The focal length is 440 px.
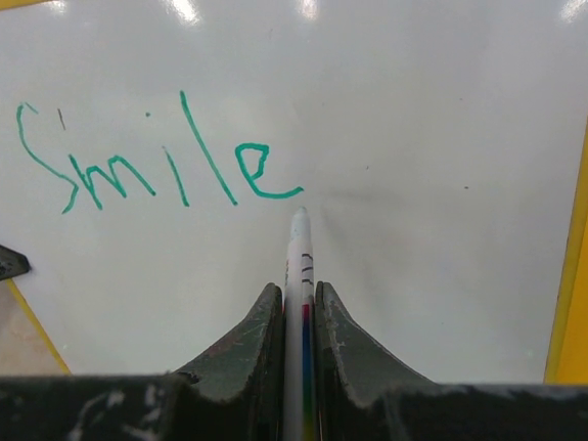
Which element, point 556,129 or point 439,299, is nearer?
point 556,129

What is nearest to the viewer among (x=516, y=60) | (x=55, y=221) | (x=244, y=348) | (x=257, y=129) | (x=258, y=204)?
(x=244, y=348)

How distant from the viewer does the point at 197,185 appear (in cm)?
23.6

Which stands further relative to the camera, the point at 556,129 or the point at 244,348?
the point at 556,129

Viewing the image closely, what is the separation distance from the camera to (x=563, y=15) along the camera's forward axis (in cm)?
15.6

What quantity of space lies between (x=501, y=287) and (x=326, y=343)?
16.5 cm

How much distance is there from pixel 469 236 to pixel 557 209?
40 millimetres

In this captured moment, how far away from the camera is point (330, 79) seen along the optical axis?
189mm

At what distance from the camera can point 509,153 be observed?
7.26 inches

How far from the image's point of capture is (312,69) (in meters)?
0.189

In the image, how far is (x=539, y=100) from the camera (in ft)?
0.561

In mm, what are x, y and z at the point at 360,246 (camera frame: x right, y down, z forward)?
(35, 14, 232)

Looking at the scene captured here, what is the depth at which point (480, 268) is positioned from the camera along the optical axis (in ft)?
0.723

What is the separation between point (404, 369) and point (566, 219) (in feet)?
0.509

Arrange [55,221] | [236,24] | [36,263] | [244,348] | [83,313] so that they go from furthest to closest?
[83,313] → [36,263] → [55,221] → [236,24] → [244,348]

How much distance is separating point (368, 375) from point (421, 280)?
0.171 m

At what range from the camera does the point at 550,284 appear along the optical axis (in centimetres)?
21.2

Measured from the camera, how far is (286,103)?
0.200m

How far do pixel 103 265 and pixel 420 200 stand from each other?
20.3cm

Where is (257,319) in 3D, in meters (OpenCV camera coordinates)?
(-0.009, 0.024, 0.105)

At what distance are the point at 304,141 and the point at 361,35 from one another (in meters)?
0.053

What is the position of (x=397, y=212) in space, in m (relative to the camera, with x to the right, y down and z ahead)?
(0.051, -0.004, 0.214)
